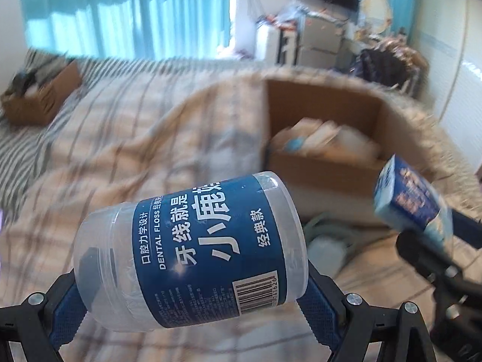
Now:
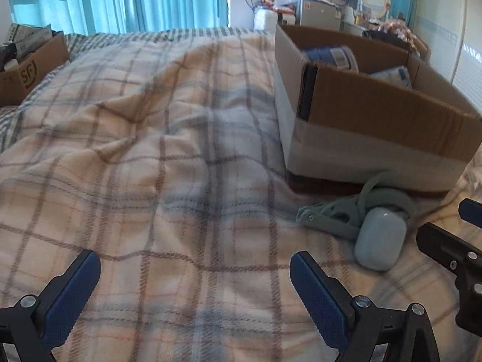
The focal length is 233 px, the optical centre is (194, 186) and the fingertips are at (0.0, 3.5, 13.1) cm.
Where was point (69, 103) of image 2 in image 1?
[90, 138]
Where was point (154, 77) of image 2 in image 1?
[161, 121]
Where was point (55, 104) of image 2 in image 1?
[79, 139]
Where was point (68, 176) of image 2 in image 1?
[99, 206]
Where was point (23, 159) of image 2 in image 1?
[60, 190]
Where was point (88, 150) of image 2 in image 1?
[113, 188]
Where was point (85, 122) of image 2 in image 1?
[108, 162]
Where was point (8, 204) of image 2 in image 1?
[55, 226]
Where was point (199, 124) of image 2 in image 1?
[196, 168]
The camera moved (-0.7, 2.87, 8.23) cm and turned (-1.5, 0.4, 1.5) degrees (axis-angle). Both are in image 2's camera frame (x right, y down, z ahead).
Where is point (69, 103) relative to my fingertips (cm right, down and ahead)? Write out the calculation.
Same point in image 1: (90, 138)
Lens distortion: too large to triangulate
Depth by eye: about 26.1 cm
Right of the camera: about -16.6 cm
Down from the camera: about -11.0 cm
Offset = (right, down, depth) - fingertips = (-16.6, -11.0, 26.1) - (0.0, 3.5, 13.1) = (-16.6, -14.5, 13.0) cm
Would closing now pinch that exact spot? no
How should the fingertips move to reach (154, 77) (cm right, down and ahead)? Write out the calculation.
Same point in image 1: (161, 121)
Lens distortion: too large to triangulate
Depth by eye: about 27.0 cm
Right of the camera: about -5.2 cm
Down from the camera: about -13.9 cm
Offset = (right, down, depth) - fingertips = (-5.2, -13.9, 27.0) - (0.0, 3.5, 13.1) = (-5.2, -17.4, 13.9) cm
Would closing now pinch that exact spot? no
